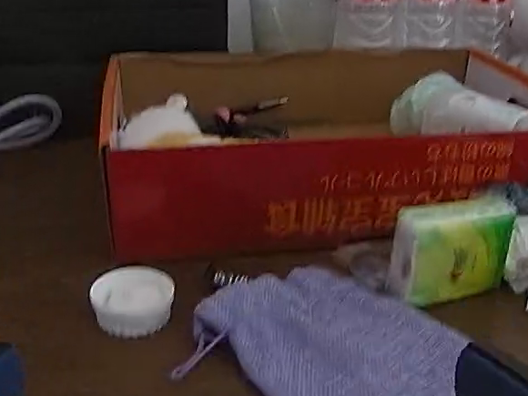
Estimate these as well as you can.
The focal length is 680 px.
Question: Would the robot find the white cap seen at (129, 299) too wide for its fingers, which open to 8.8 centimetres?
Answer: no

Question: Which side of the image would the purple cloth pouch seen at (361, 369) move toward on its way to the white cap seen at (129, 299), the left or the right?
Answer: left

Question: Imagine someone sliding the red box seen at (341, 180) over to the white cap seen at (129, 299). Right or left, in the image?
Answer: left

